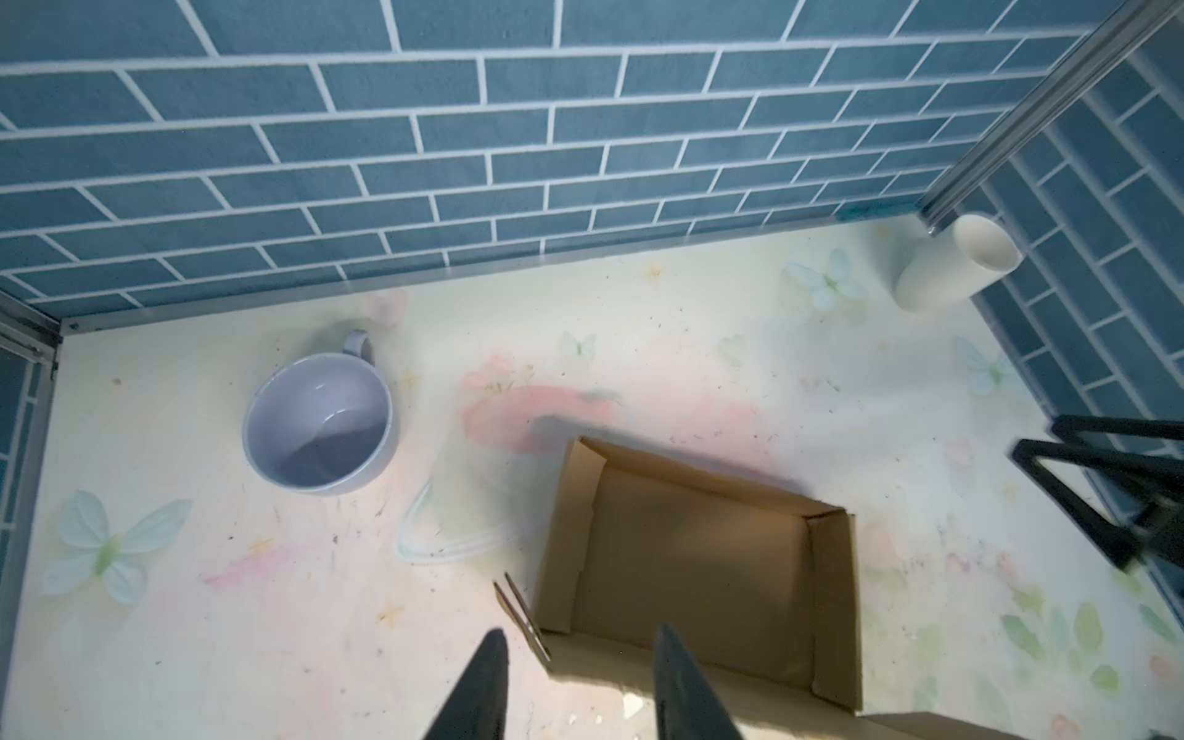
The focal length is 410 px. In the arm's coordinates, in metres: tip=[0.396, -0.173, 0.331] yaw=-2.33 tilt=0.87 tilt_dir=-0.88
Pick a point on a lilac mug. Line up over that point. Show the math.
Lilac mug: at (317, 423)
Spot straight below the gripper: (528, 591)
Gap right in the picture ≈ -0.223 m
Gap up in the picture ≈ 0.149 m
Picture right, in the arm's axes = (cos(yaw), sin(yaw)) = (cos(-2.33), sin(-2.33)) = (-0.688, -0.725)
Picture up, in the arm's axes = (-sin(yaw), cos(yaw)) = (0.725, -0.688)
Move = gap right · picture right + gap up · picture up = -0.223 · (-0.688, -0.725) + 0.149 · (0.725, -0.688) = (0.261, 0.059) m
New position = tip + move = (0.396, -0.173) + (0.261, 0.059) = (0.657, -0.114) m
Distance to move = √(0.261² + 0.059²) = 0.268 m
Lined up already (within 0.02 m)? 0.268 ≥ 0.02, so no
